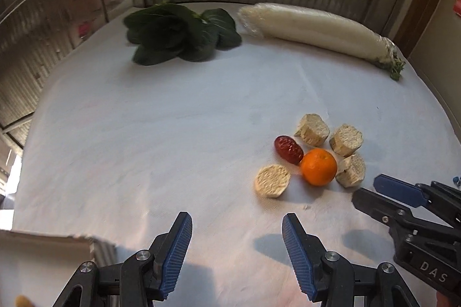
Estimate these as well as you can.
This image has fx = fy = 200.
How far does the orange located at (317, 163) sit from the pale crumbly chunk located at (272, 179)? 40 mm
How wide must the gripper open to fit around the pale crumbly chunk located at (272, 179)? 27 mm
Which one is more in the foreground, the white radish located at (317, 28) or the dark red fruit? the dark red fruit
